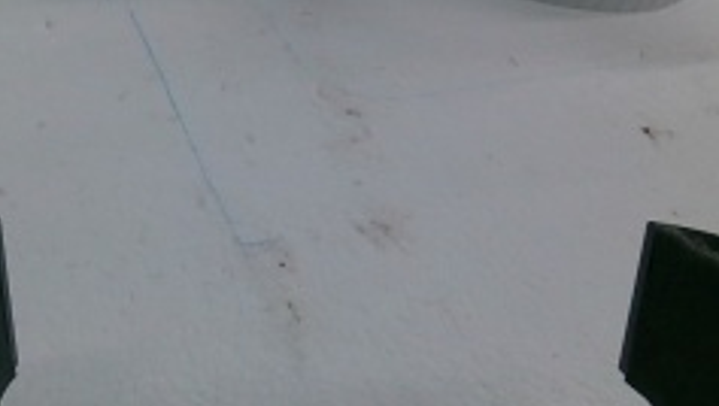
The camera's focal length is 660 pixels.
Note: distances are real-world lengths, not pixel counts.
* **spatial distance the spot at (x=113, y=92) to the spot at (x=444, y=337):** 5.3 in
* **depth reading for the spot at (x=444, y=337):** 7.1 in
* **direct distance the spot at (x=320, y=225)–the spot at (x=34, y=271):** 3.2 in
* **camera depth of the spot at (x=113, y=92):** 8.6 in
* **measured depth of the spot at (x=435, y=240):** 8.0 in
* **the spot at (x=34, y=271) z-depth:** 6.4 in
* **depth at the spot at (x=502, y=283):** 7.8 in
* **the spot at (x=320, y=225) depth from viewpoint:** 7.8 in
